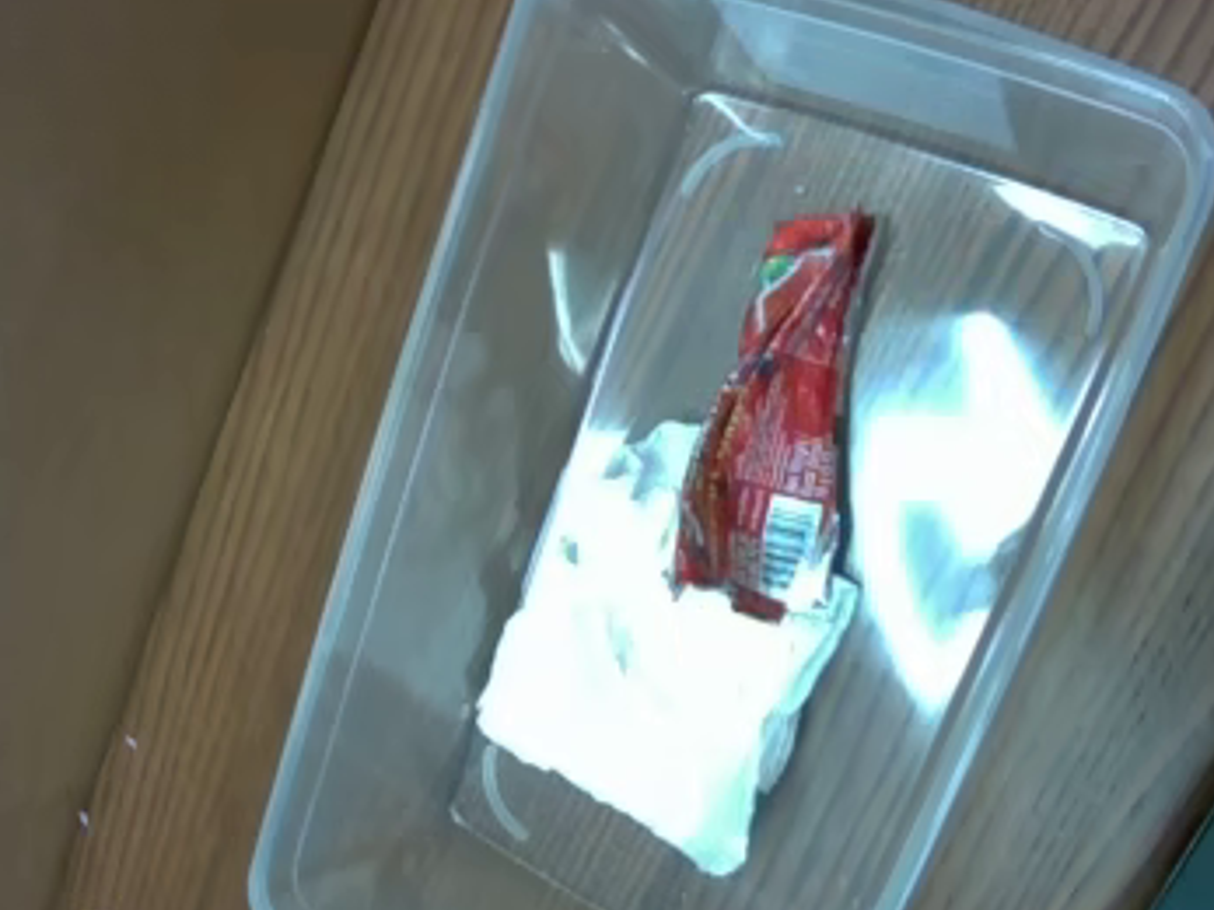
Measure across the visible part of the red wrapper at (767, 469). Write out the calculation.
Physical size ≈ 12.8 cm
Opposite edges: (747, 611), (803, 220)
Size in the image = √((803 − 747)² + (611 − 220)²) = 395 px
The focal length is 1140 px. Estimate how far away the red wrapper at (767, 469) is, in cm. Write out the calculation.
Depth = focal length × physical size / size in the image = 1140 × 12.8 / 395 = 36.9 cm
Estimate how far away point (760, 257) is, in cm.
38.5
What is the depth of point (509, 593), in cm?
42.5
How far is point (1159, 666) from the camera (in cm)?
34.9
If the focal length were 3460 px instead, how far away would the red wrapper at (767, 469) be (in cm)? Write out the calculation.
Depth = focal length × physical size / size in the image = 3460 × 12.8 / 395 = 112.1 cm
